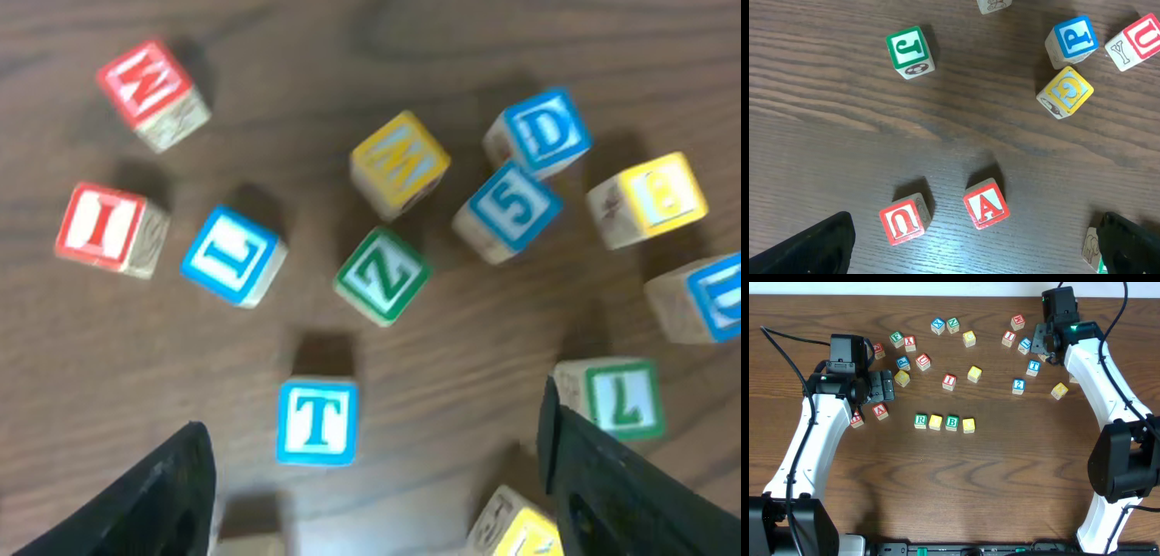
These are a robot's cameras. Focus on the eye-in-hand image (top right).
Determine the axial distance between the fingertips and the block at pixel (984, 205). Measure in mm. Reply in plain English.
To be level with the block at pixel (984, 205), the gripper must still advance 84 mm.

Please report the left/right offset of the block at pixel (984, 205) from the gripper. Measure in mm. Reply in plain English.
Seen from the wrist camera, the block at pixel (984, 205) is offset from the fingertips by 9 mm to the right.

